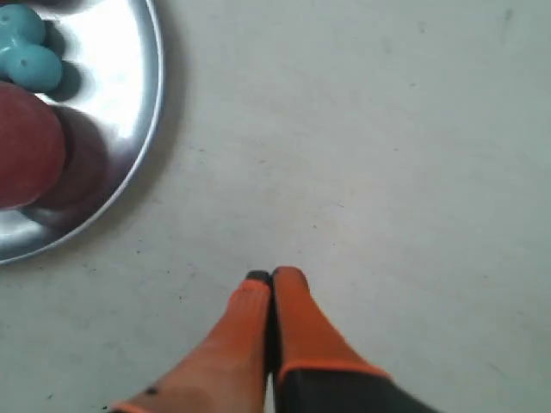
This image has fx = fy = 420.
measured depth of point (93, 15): 29cm
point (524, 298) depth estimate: 30cm
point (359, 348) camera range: 30cm
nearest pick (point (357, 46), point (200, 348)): point (200, 348)
